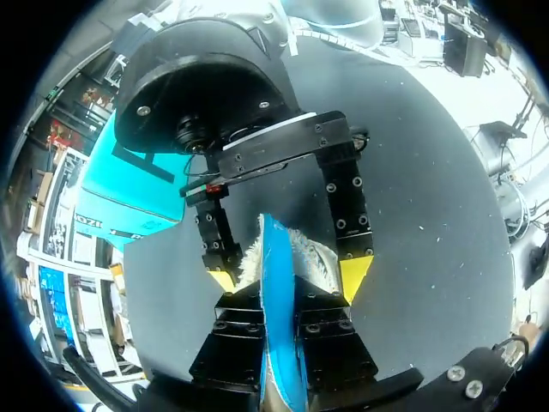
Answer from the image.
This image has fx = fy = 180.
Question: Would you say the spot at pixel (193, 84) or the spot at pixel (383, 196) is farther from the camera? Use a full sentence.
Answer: Comparing the spot at pixel (193, 84) with the spot at pixel (383, 196), the object at greater depth is the spot at pixel (383, 196).

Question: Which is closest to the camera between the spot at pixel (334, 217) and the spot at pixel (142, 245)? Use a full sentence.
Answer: Between the spot at pixel (334, 217) and the spot at pixel (142, 245), the one closer to the camera is the spot at pixel (334, 217).

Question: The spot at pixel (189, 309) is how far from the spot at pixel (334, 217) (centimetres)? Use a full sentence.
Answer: Between the spot at pixel (334, 217) and the spot at pixel (189, 309), the distance is 21.1 cm.

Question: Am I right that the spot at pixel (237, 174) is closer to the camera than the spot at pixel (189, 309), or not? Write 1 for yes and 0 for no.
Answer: 1

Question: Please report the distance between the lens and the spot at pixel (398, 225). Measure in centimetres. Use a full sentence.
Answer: The camera's distance to the spot at pixel (398, 225) comes out to 12.3 cm.

